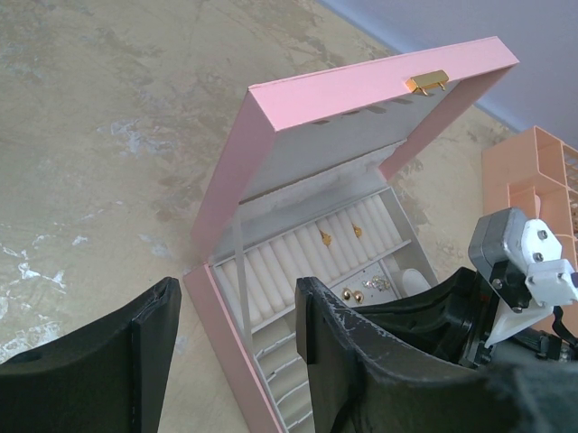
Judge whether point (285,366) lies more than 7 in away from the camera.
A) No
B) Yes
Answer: B) Yes
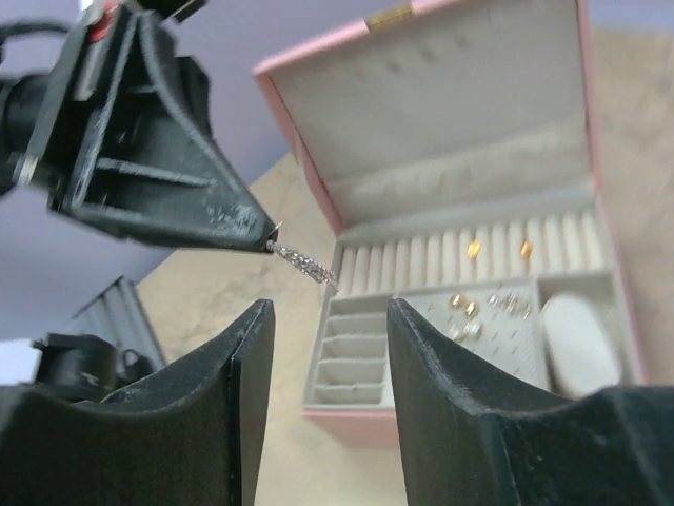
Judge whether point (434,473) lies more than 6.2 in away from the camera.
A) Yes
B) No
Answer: B) No
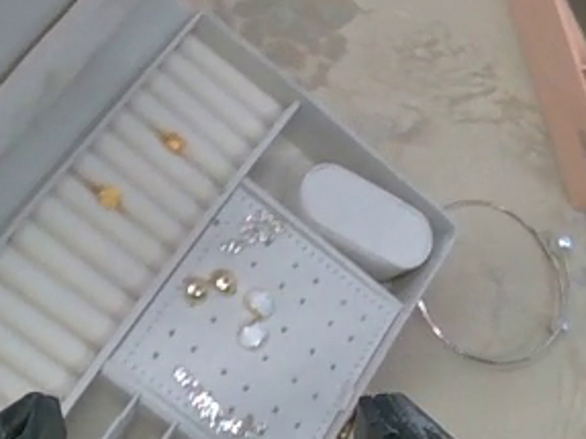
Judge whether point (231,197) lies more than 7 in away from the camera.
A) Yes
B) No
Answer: A) Yes
